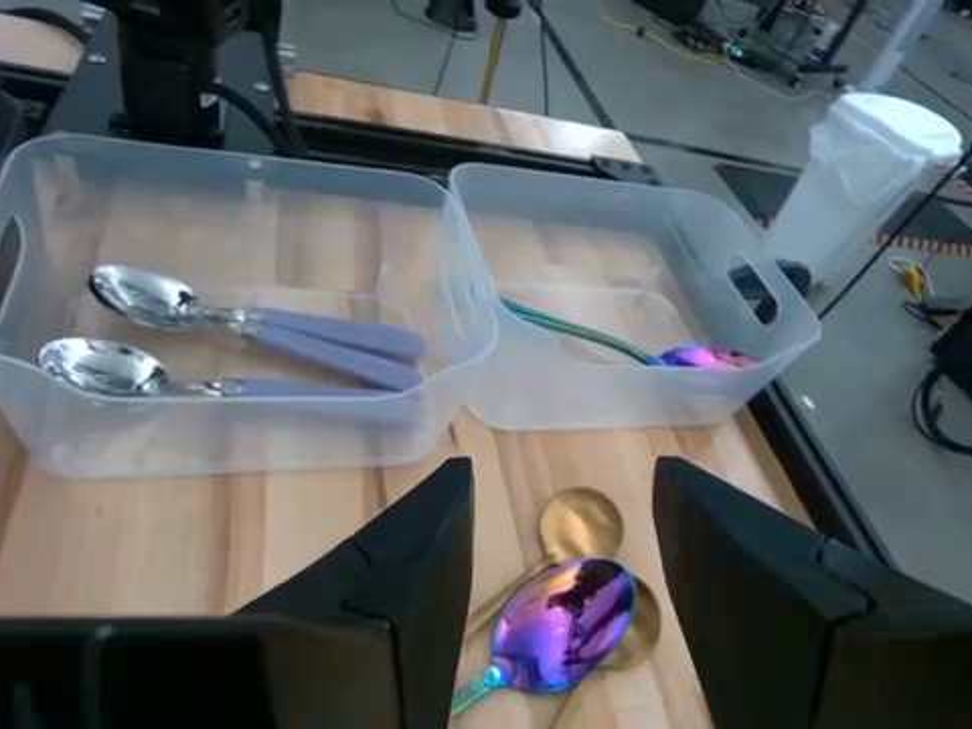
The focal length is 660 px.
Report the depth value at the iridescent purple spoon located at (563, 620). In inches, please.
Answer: 10.3
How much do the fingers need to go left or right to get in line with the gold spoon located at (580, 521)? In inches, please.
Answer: right: 0.8
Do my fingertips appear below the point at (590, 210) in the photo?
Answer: yes
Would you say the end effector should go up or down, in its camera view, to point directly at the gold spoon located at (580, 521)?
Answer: down
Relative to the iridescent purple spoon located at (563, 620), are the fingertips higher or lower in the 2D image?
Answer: higher
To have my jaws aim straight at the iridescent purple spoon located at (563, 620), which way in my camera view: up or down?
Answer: down
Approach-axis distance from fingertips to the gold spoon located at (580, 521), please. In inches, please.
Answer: 6.6
